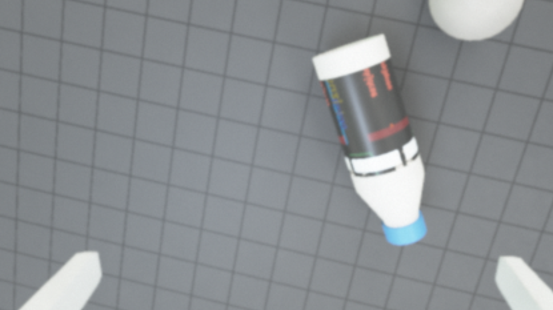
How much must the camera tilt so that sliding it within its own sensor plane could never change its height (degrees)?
21°
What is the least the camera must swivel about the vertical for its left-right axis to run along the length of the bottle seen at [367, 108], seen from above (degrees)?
70°
